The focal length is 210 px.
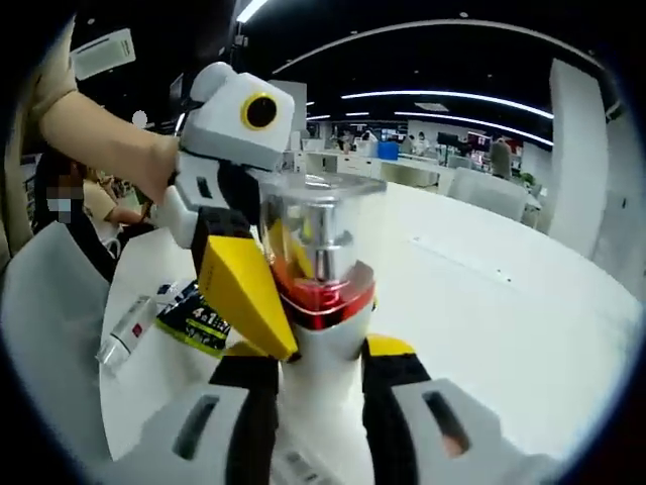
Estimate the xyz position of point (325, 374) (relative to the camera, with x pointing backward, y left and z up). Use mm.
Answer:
(-83, -2, -60)

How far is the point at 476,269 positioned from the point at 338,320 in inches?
14.96

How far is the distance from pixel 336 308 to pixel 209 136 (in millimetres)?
124

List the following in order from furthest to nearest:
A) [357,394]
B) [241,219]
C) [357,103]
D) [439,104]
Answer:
[357,103] > [439,104] > [357,394] > [241,219]

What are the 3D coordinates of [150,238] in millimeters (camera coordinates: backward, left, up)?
(-426, 448, 8)

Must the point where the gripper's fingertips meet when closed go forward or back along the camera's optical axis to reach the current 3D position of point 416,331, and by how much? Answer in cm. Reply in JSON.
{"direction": "forward", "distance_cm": 8.4}

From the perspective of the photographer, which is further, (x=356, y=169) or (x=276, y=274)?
(x=356, y=169)

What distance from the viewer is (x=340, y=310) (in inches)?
2.78

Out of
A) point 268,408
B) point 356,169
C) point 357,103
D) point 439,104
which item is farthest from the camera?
point 357,103

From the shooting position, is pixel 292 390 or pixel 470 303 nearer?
pixel 292 390

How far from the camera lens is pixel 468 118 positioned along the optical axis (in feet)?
11.915

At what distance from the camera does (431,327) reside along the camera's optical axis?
0.215 m

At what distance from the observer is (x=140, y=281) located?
0.891 feet

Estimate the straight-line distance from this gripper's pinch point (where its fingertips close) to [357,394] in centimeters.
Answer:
8.5

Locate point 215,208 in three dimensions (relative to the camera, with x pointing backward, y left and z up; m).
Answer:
(-0.088, 0.048, 0.015)

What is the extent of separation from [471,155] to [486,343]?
193.27 inches

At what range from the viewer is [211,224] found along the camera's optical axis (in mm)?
77

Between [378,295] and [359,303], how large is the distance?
0.707ft

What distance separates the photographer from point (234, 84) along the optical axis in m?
0.101

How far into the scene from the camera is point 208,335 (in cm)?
19.7

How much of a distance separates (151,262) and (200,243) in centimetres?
39.0

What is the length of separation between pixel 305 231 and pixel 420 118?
5993 mm

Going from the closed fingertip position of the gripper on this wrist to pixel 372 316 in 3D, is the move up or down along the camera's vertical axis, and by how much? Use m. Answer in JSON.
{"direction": "down", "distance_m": 0.035}

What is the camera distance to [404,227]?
0.492 metres

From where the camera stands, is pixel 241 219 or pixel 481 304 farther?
pixel 481 304

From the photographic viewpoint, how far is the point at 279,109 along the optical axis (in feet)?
0.411

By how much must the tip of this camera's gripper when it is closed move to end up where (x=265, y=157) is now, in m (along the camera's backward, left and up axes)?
(-0.017, 0.052, 0.118)
